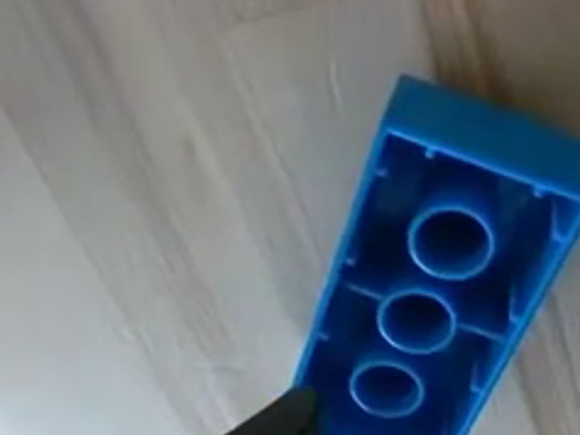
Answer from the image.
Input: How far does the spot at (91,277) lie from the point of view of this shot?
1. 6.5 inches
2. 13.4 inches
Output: 1.
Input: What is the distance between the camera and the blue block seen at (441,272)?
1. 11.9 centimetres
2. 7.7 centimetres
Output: 1.
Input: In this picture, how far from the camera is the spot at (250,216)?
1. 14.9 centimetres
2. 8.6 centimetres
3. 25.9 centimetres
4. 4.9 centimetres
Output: 1.
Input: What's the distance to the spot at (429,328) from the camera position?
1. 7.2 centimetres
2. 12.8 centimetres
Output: 2.
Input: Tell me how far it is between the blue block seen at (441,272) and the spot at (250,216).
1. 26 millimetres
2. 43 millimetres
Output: 2.
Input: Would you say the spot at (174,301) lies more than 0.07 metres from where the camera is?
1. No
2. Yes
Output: 2.
